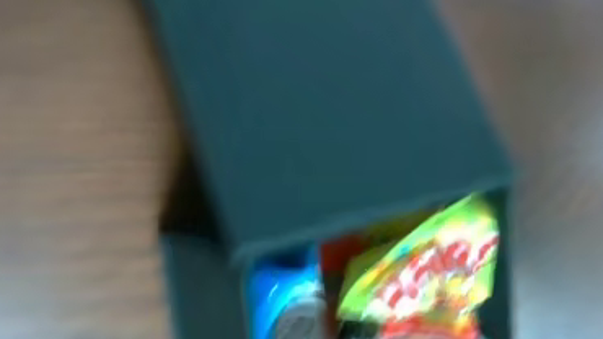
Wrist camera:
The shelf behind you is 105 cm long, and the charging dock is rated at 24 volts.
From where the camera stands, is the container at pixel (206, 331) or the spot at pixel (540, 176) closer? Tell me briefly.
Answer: the container at pixel (206, 331)
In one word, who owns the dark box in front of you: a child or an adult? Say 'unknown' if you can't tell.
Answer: Unknown
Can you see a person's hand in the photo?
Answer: No, there's no hand in view.
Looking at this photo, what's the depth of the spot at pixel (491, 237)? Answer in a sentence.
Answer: That's 31.3 cm.
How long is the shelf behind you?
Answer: 105 cm long
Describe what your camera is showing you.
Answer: The view is a blurry close-up of a dark green-blue box on a brown wood-like surface. The box is open at the near end, and brightly coloured, shiny items that look like wrappers are visible inside, including blue, red and yellow-green ones.
